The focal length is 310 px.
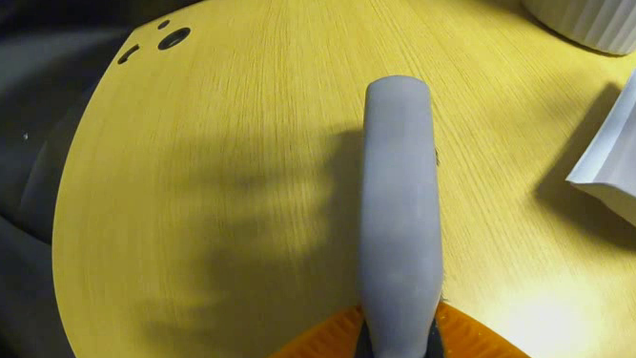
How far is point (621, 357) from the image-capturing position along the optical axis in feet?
0.299

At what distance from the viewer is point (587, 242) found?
0.138 metres

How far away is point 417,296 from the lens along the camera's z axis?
10.1 centimetres

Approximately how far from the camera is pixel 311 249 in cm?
18.3

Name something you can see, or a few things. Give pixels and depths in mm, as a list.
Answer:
- worktop (250, 132): 234 mm

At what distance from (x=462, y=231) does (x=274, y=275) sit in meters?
0.120

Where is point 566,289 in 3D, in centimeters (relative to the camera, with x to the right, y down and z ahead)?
(14.7, 8.3, 13.0)

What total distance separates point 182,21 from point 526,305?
20.29 inches

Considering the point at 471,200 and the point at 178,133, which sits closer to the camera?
the point at 471,200

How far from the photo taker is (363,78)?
23.6 centimetres

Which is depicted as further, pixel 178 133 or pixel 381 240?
pixel 178 133

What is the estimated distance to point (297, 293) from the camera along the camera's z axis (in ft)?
0.563

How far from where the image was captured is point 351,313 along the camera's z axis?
12.8 cm

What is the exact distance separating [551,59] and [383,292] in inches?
11.21

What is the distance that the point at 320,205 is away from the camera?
0.637ft

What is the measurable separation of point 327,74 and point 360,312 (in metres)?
0.207

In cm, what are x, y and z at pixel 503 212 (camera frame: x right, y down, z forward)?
(11.5, 2.5, 16.4)

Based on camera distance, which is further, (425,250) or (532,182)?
(532,182)
